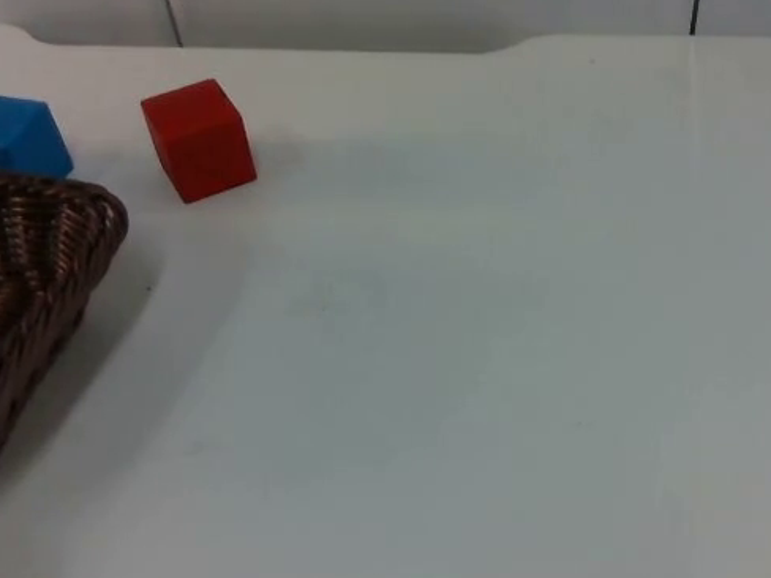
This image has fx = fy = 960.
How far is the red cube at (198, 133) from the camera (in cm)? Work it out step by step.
Physical size ≈ 6.6 cm
Edge pixels: (183, 86), (218, 191)
Apparent size = √((218 − 183)² + (191 − 86)²) = 111 px
Distance = focal length × physical size ÷ apparent size = 960 × 6.6 ÷ 111 = 57.1 cm
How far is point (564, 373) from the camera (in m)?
0.511
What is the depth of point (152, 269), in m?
0.571
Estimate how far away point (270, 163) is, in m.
0.637
